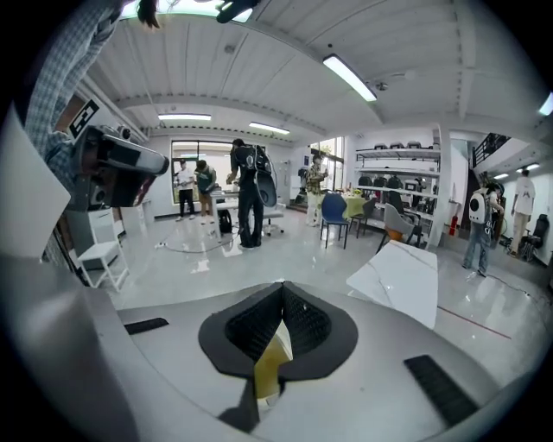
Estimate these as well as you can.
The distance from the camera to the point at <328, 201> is 2.2m.
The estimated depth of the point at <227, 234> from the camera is 2.4m.
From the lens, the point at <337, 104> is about 2.2m away.
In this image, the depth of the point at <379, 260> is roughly 0.8m.
